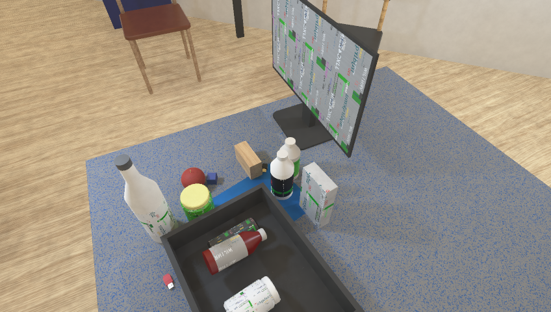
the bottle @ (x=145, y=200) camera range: 658 millimeters.
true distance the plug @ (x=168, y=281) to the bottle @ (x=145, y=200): 219 millimeters.
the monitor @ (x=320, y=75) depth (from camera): 859 millimeters.
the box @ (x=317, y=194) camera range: 732 millimeters.
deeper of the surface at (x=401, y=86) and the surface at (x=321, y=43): The surface at (x=401, y=86).
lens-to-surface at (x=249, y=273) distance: 737 millimeters.
